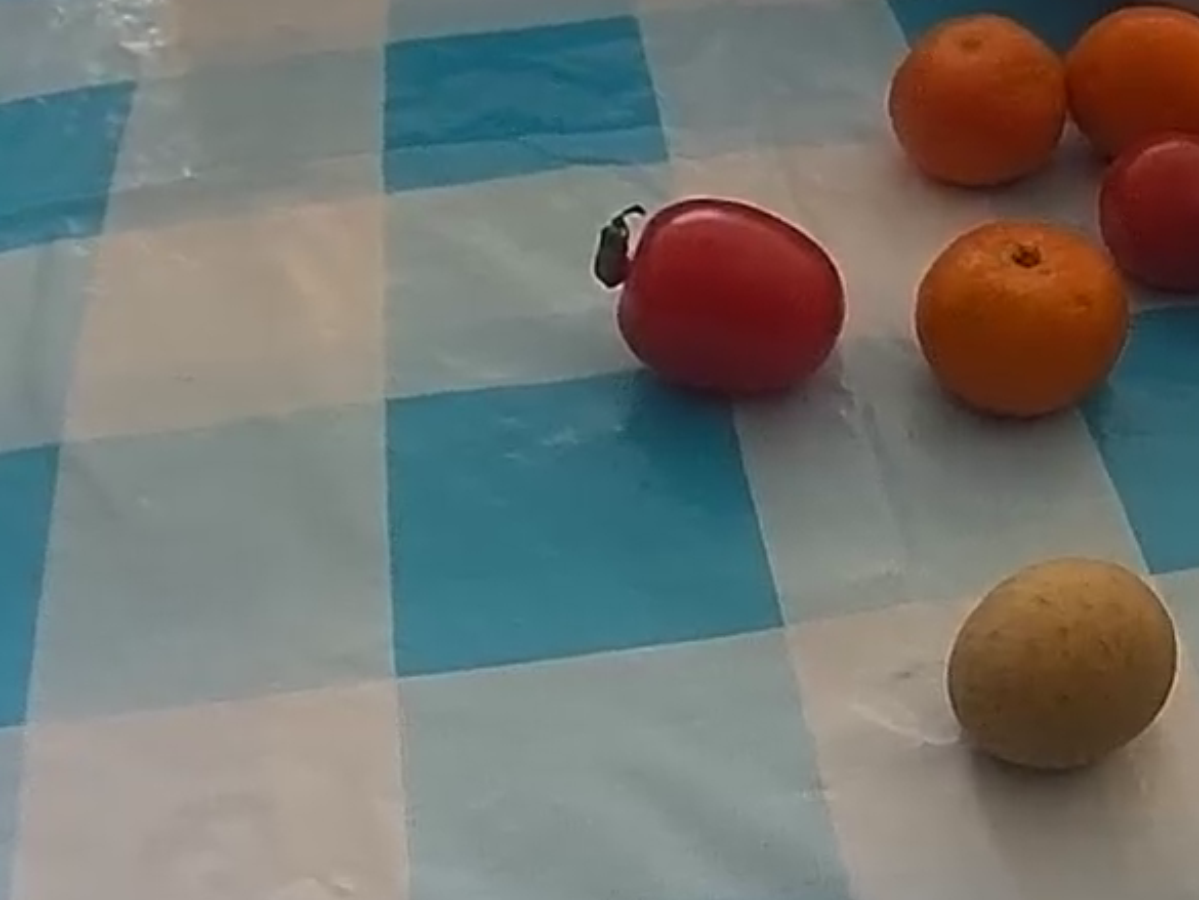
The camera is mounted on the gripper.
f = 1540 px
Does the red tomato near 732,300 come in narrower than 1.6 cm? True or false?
false
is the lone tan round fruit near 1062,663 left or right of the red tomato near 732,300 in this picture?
right
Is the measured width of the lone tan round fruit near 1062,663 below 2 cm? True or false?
false
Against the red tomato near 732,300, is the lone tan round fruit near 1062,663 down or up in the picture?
down
